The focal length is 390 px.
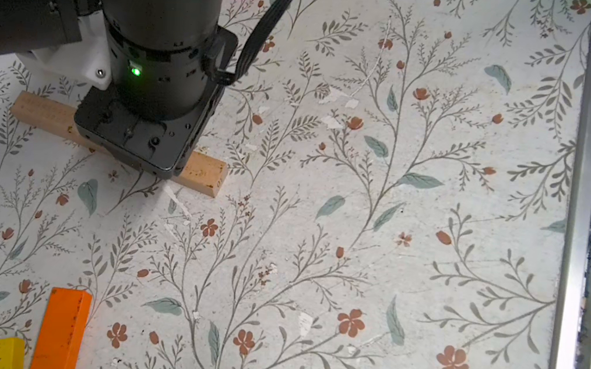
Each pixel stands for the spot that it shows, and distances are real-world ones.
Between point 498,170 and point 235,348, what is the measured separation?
0.224 m

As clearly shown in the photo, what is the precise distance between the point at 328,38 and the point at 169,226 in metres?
0.215

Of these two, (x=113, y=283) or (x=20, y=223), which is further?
(x=20, y=223)

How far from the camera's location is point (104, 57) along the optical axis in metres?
0.197

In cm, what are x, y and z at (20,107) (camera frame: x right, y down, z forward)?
(-25.8, -7.1, 33.7)

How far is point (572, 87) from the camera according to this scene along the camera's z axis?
0.365 meters

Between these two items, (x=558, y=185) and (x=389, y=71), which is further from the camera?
(x=389, y=71)

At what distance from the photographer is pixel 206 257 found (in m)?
0.290

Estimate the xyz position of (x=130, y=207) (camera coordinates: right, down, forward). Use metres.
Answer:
(-0.137, 0.017, 0.308)

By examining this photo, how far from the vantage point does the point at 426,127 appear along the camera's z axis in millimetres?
347

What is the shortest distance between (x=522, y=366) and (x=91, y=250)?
305 millimetres

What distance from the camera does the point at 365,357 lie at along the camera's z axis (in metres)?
0.262

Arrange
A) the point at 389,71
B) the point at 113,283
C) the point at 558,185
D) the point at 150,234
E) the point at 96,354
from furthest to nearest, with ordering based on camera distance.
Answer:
1. the point at 389,71
2. the point at 558,185
3. the point at 150,234
4. the point at 113,283
5. the point at 96,354

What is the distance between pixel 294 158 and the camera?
332 mm

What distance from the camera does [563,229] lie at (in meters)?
0.310

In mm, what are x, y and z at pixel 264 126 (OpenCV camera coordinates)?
(-29, -45, 346)

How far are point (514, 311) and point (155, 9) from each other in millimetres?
269

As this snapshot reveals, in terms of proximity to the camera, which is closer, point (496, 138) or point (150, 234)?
point (150, 234)

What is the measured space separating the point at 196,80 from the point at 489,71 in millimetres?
255

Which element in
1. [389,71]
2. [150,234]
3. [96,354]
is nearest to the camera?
[96,354]

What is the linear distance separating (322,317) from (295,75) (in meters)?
0.201

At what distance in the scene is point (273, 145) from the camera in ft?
1.108

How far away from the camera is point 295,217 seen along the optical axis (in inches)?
12.11
